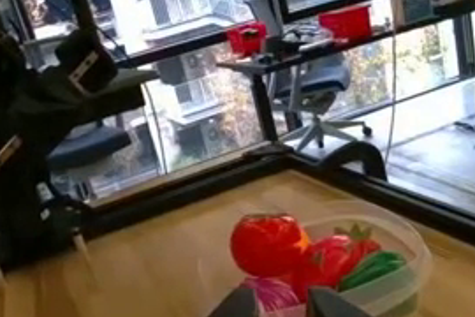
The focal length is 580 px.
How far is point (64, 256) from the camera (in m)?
0.713
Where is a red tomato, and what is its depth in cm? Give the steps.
Position in the image: (268, 236)
Endpoints: (231, 246), (306, 246)
Span in the image = 306 - 231 = 75 px
True span ~ 5.8 cm
Depth = focal length * true span / span in the image = 580 * 5.8 / 75 = 44.9 cm
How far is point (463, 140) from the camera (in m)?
3.439
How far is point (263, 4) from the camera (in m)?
3.393
